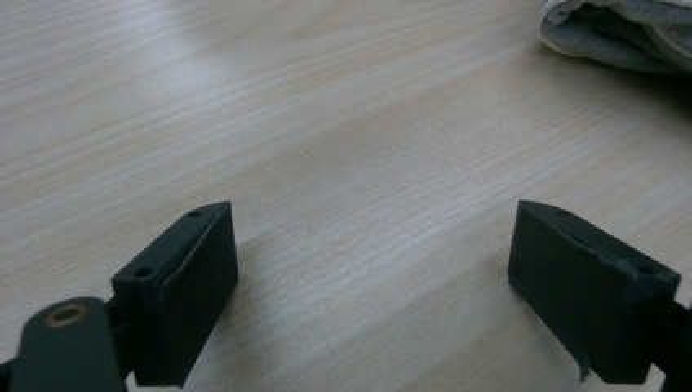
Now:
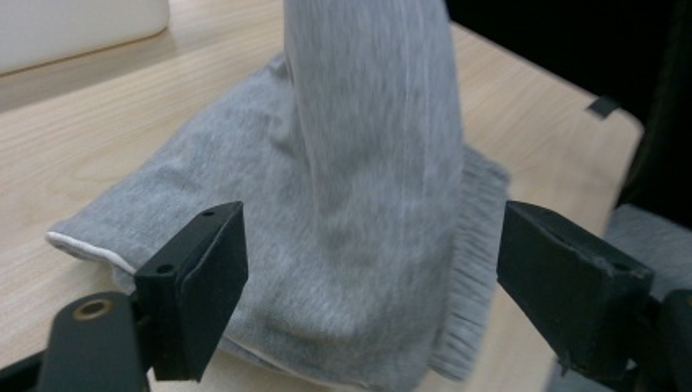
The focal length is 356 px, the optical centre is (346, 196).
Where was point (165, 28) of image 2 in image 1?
out of view
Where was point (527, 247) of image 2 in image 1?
on the gripper
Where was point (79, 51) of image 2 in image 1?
out of view
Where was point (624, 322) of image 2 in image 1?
on the gripper
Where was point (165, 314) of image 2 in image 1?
on the gripper
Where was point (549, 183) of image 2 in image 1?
out of view
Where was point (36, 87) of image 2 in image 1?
out of view
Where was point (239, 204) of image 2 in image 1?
on the gripper
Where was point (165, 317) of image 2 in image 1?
on the gripper
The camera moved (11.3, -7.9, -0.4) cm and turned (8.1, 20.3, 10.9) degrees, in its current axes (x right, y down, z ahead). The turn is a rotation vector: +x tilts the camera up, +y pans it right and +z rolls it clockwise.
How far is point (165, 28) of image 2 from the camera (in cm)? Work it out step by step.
Match in image 1: out of view, so can't triangulate
Depth by eye ≈ 31.0 cm
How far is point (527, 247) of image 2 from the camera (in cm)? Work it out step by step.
Match in image 1: it moves with the camera, so can't triangulate
Depth by eye ≈ 8.5 cm
